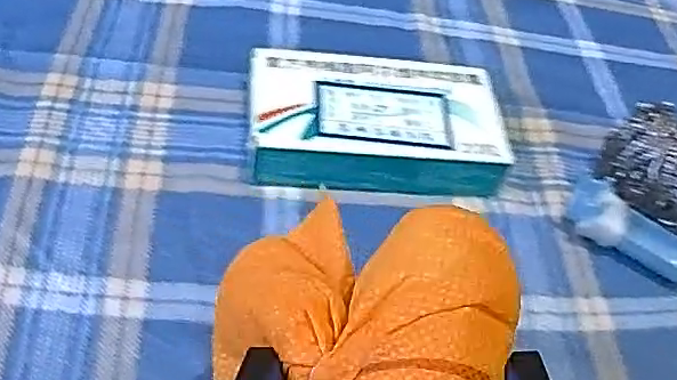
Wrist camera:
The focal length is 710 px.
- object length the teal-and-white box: 9.0 cm
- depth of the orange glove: 10.7 cm
